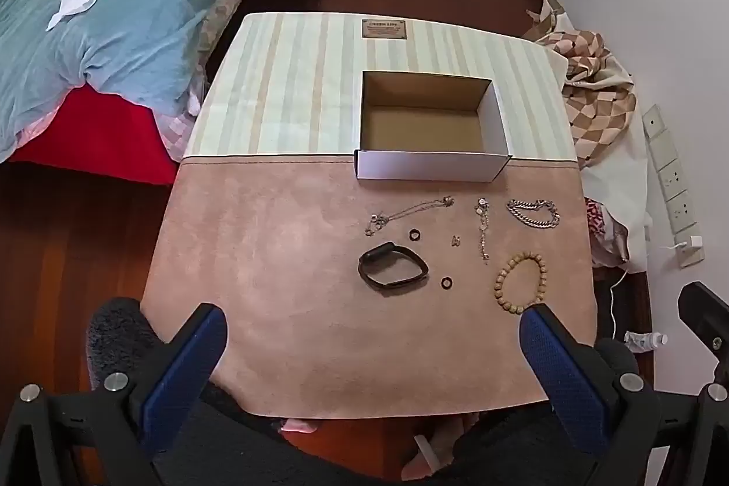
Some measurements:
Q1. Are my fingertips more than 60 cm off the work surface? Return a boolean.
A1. False

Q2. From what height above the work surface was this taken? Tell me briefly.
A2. The camera is 40.1 cm above the work surface.

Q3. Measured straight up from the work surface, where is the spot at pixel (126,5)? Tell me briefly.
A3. The spot at pixel (126,5) is 14.3 cm above the work surface.

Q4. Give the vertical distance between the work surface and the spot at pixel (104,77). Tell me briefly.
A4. The spot at pixel (104,77) is 8.2 cm above the work surface.

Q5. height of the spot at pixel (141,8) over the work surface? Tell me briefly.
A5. Measured up from the work surface, the spot at pixel (141,8) is at 13.1 cm.

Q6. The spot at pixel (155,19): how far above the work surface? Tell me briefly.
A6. The spot at pixel (155,19) is 11.2 cm above the work surface.

